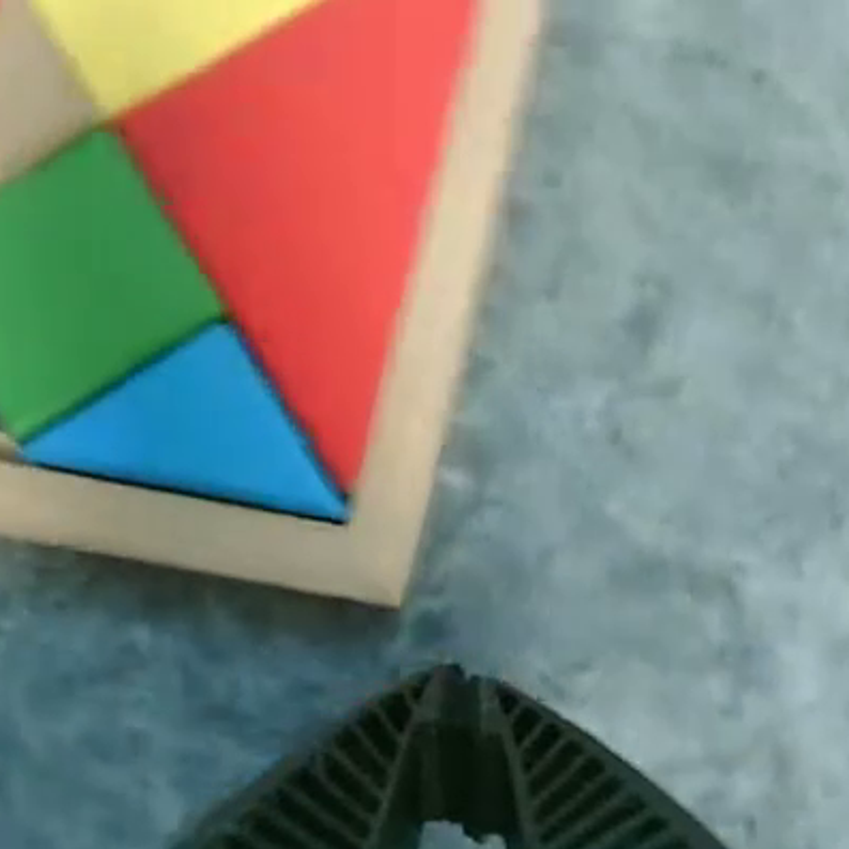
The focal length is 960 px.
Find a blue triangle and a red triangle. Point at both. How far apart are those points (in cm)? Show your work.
Blue triangle: pixel (195, 422), depth: about 13.7 cm
Red triangle: pixel (291, 159), depth: about 14.4 cm
Offset across the image: about 4.2 cm
Depth offset = 14.4 - 13.7 = 0.7 cm
Straight-line distance = sqrt(offset across the image^2 + depth offset^2) = sqrt(4.2^2 + 0.7^2) = 4.3 cm
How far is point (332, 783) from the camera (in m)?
0.102
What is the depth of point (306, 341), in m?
0.139
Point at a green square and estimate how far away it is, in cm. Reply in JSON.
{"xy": [67, 283], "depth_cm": 14.0}
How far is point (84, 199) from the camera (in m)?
0.143
